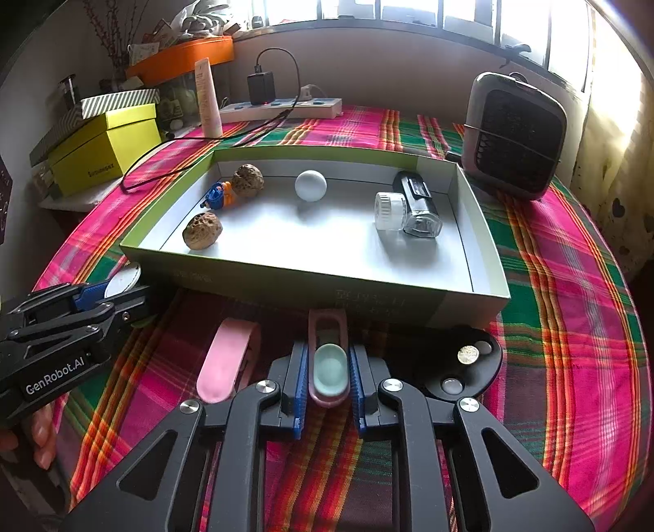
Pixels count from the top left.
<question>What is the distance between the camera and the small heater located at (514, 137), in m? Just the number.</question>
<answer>0.173</answer>
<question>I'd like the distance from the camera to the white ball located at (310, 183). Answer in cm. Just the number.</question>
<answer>19.1</answer>
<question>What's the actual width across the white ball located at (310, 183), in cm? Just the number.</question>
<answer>2.6</answer>
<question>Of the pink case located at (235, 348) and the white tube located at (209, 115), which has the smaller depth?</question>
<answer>pink case</answer>
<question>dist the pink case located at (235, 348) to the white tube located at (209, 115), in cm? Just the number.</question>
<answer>38.5</answer>
